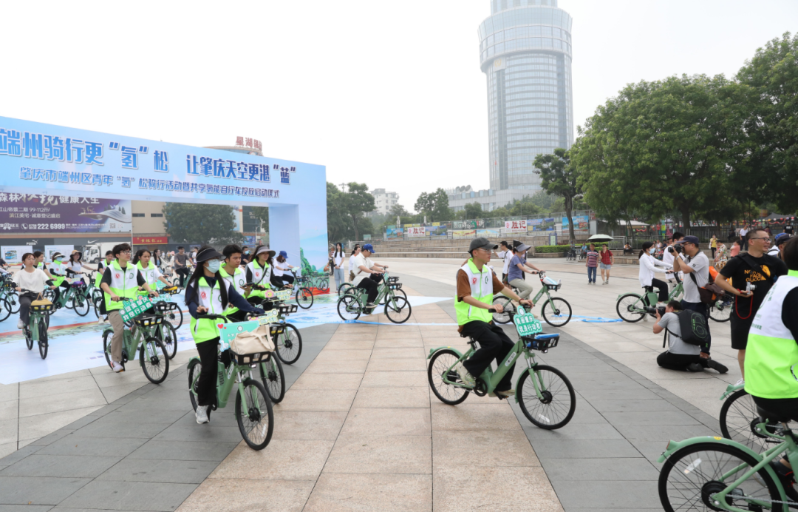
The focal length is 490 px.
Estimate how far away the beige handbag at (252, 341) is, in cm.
399.6
